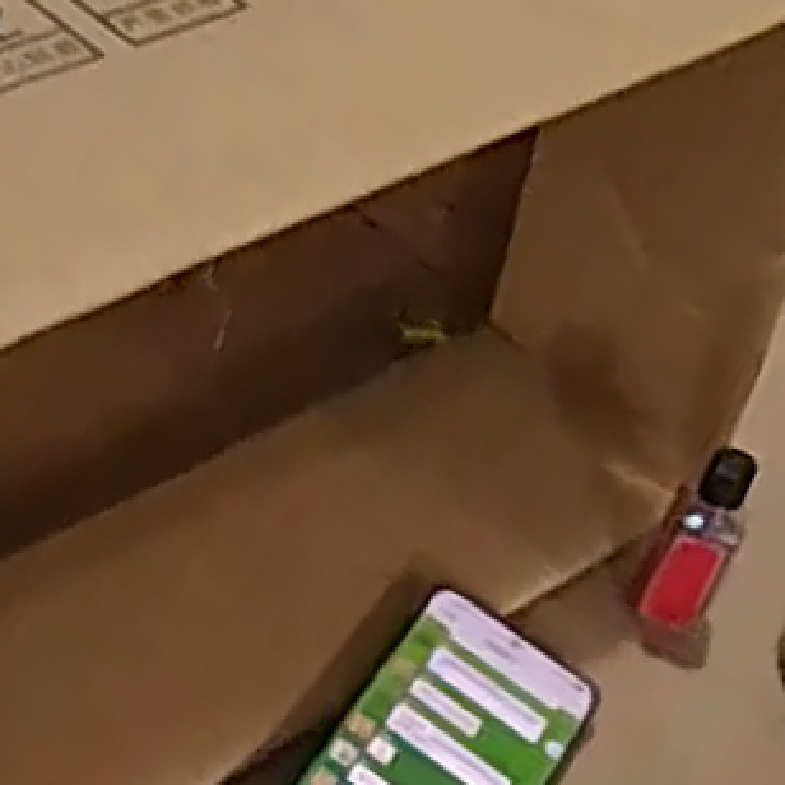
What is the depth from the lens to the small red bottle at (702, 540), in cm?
62.2
